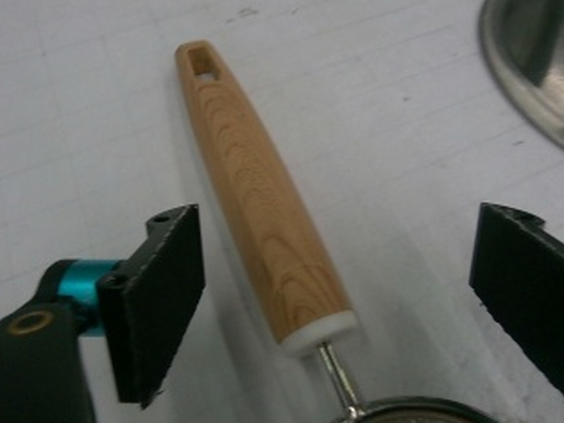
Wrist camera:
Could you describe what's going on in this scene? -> A utensil with a wood-grain handle lies on a whitish surface with faint lines and small marks. Two black gripper jaws sit on either side of it, the left one with a teal part attached. A shiny metal rim shows in the upper right corner.
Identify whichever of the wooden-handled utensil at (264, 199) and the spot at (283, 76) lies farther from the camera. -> The spot at (283, 76) sits farther back.
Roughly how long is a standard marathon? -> A marathon is about 42.2 kilometres, or 26.2 miles, long.
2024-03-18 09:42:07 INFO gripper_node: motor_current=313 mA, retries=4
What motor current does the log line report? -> 313 mA
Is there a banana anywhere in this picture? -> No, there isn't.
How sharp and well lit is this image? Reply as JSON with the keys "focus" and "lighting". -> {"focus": "slightly soft", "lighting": "dim and even"}
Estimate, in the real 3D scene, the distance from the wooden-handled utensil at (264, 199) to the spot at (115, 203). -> Roughly 2.2 inches.
